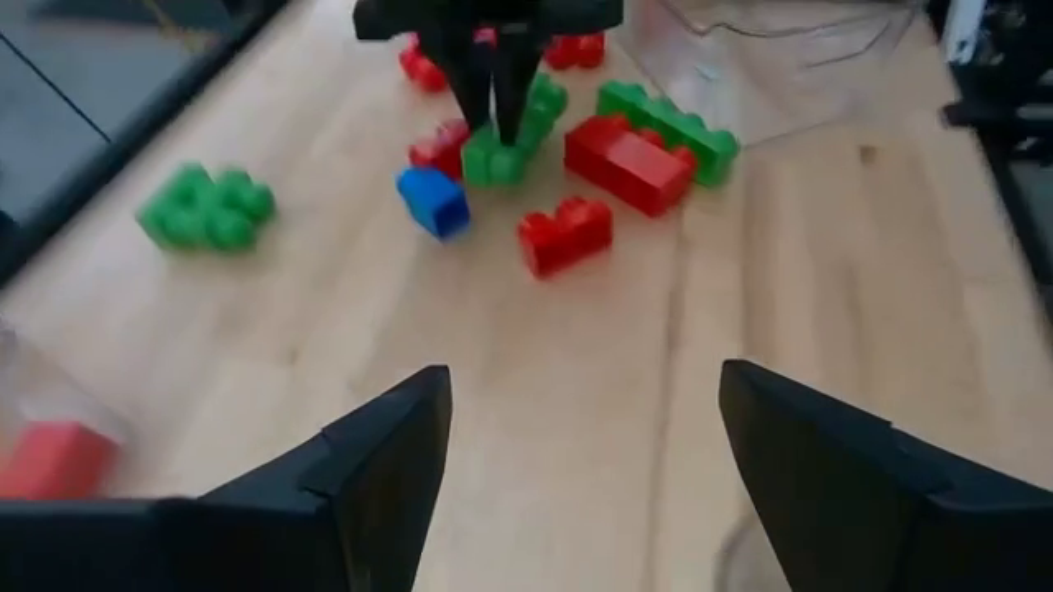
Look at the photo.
Q1. From the camera's view, is the claim 'the long green block at pixel <622, 97> is not left of the blue block at pixel <433, 196>' mistaken?
A1. no

Q2. In a Cartesian frame with y pointing up over the image, would subtracting the y of the blue block at pixel <433, 196> from the y of the long green block at pixel <622, 97> give a positive or negative number?
A2. positive

Q3. If the image were mirrored left-to-right, which side would the long green block at pixel <622, 97> be on relative to the blue block at pixel <433, 196>, left or right?
A3. left

